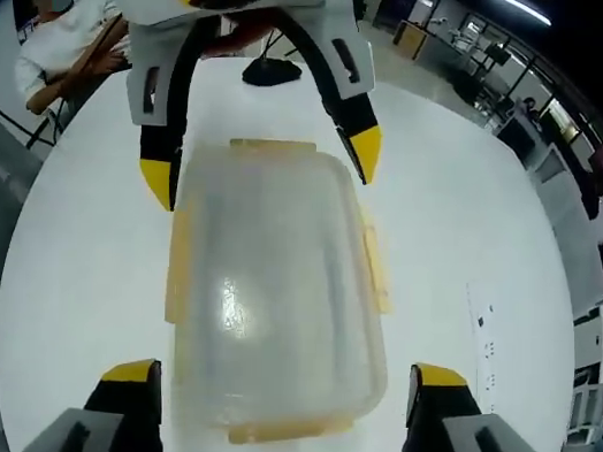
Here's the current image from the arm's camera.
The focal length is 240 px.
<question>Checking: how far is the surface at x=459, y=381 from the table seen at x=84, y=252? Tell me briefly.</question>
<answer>About 292 mm.</answer>
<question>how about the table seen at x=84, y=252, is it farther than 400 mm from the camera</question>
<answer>no</answer>
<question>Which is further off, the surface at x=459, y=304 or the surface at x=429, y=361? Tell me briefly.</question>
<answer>The surface at x=459, y=304.</answer>
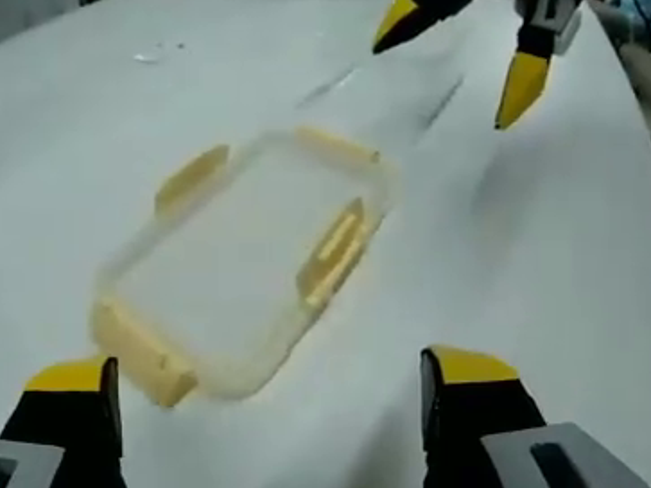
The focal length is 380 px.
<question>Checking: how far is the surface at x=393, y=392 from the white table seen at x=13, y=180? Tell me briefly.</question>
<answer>About 316 mm.</answer>
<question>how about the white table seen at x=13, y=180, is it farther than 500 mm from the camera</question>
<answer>no</answer>
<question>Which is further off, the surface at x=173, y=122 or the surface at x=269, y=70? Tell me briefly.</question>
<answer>The surface at x=269, y=70.</answer>
